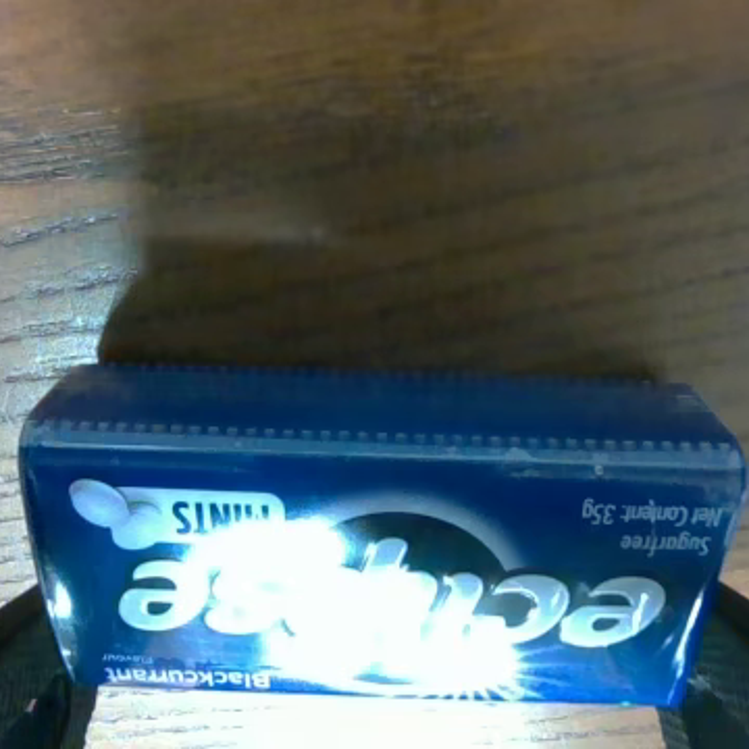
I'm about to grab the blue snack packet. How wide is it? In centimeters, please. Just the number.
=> 3.9
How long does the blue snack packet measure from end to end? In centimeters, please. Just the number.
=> 7.6
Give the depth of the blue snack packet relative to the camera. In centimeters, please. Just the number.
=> 7.3
